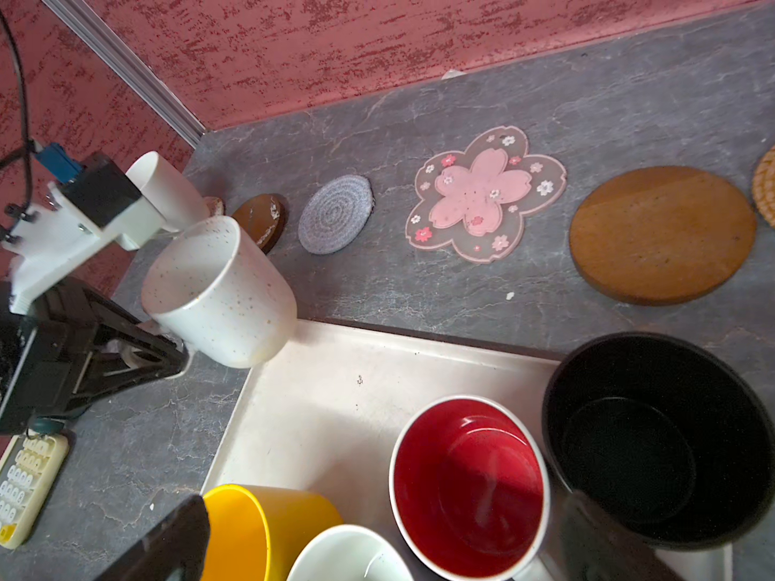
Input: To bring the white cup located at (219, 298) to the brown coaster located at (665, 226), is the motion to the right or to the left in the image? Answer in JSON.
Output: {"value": "right"}
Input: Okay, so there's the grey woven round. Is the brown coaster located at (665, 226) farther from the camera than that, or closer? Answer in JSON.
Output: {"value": "closer"}
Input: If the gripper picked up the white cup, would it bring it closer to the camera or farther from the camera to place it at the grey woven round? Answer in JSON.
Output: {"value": "farther"}
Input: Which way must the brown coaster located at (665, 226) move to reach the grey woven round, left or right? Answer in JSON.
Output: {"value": "left"}
